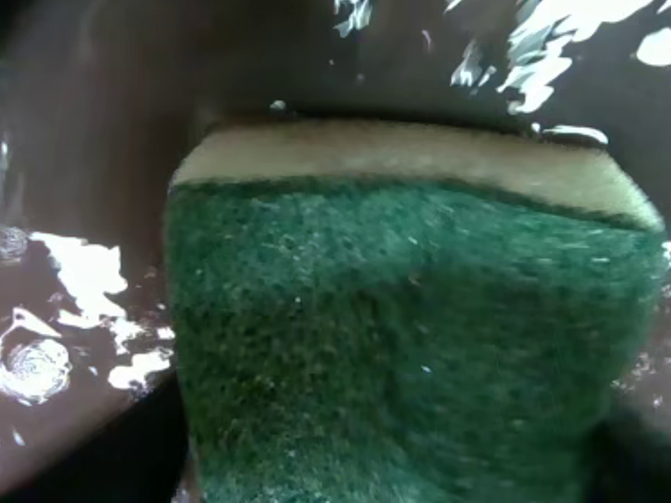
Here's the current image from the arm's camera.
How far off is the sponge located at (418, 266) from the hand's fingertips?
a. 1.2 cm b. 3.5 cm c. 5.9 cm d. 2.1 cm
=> b. 3.5 cm
